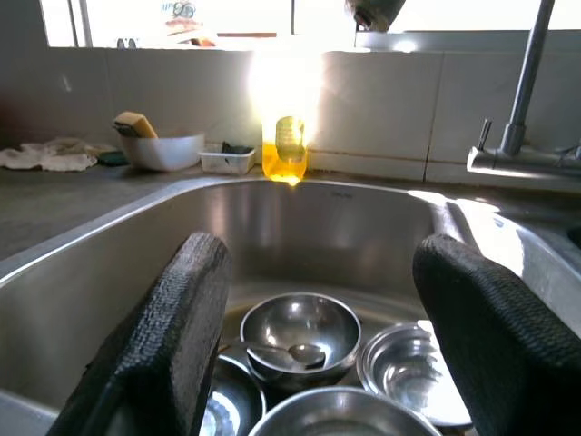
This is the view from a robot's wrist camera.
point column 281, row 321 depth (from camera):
50.3 cm.
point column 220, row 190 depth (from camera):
54.6 cm.
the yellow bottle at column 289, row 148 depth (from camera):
55.5 cm.
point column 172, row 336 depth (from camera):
6.0 cm.
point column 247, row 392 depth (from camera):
40.5 cm.
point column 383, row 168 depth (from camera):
59.5 cm.
